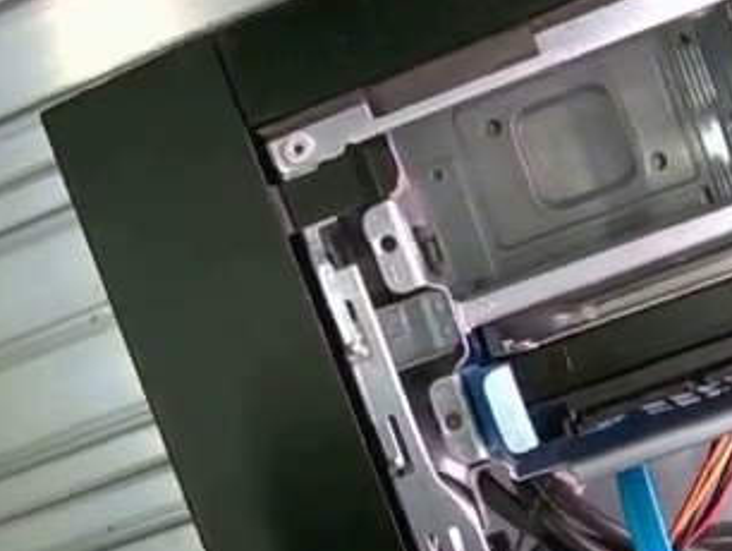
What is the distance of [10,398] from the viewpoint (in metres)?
0.35

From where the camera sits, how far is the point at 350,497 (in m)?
0.17

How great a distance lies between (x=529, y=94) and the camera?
1.074 feet

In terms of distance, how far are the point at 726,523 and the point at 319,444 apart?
6.66 inches

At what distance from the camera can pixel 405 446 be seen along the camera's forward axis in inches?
6.77

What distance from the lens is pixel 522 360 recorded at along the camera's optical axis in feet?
0.60

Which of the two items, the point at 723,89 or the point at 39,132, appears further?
the point at 39,132

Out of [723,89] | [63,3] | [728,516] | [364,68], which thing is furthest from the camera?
[63,3]

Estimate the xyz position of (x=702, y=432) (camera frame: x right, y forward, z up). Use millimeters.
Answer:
(66, 186, -31)

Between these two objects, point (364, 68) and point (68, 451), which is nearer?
point (364, 68)

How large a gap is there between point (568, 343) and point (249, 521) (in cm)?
6.9

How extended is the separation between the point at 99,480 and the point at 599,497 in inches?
7.17

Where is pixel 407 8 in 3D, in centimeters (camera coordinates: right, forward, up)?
(0.7, 16.2, 4.5)

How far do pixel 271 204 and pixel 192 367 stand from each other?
0.107 ft

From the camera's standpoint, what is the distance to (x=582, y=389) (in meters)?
0.18

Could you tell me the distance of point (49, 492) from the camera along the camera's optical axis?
354mm

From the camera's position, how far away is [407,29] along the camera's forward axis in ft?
0.53

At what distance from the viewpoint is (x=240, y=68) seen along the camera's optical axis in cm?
16.5

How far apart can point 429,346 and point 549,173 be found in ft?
0.52

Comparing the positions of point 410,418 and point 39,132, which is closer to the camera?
point 410,418

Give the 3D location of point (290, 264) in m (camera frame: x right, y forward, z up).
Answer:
(-0.013, 0.167, 0.002)

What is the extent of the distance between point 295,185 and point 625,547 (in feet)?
0.51

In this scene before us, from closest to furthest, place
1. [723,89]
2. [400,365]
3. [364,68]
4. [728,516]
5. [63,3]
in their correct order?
[364,68]
[400,365]
[728,516]
[723,89]
[63,3]
